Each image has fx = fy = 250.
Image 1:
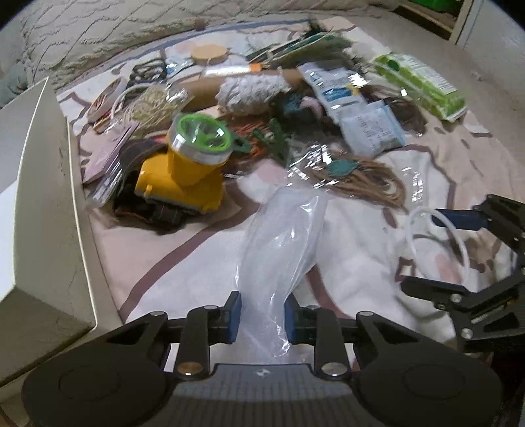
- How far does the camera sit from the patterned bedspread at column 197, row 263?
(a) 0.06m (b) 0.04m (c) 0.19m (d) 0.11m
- c
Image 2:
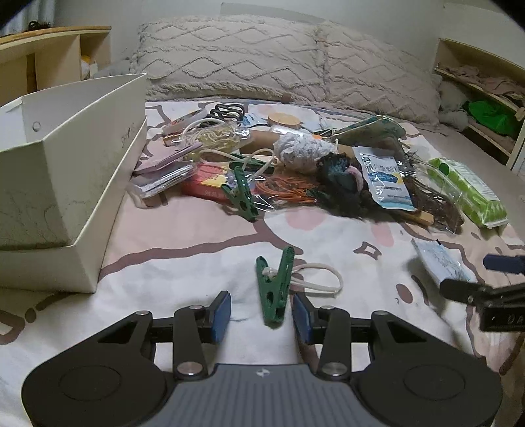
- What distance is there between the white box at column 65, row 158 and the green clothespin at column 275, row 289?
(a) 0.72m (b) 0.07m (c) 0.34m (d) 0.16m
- d
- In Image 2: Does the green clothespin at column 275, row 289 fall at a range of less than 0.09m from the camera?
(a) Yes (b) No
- b
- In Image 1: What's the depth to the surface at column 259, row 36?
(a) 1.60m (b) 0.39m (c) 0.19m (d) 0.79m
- b
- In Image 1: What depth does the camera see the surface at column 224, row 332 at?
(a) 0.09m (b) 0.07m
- a
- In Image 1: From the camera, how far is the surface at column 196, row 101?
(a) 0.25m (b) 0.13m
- a
